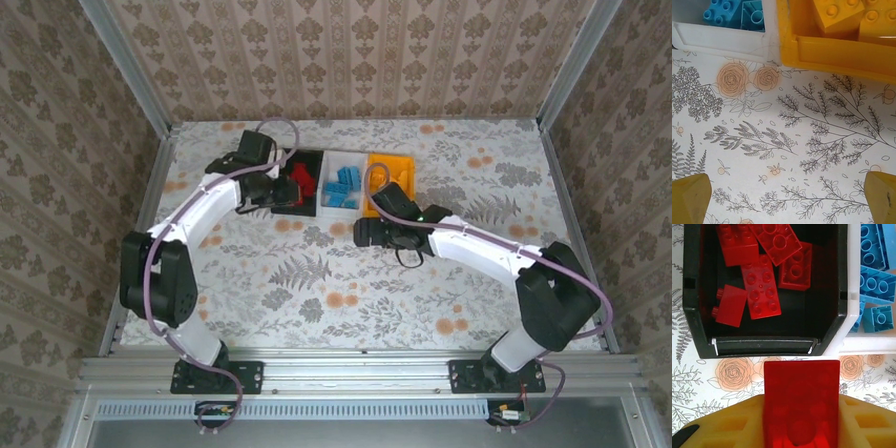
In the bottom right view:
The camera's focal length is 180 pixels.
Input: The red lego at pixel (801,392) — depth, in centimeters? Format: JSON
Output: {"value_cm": 7.5}
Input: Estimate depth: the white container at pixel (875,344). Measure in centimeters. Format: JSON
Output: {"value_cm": 19.7}
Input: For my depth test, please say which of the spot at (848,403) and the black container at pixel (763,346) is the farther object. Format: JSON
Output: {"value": "black container at pixel (763,346)"}
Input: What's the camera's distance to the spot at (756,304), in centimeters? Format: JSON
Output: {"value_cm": 18.5}
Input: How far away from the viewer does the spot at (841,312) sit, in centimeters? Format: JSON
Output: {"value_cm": 14.6}
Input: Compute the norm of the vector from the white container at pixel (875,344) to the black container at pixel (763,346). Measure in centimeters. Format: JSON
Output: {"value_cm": 12.5}
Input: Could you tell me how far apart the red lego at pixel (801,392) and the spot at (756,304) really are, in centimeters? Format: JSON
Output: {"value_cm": 12.8}
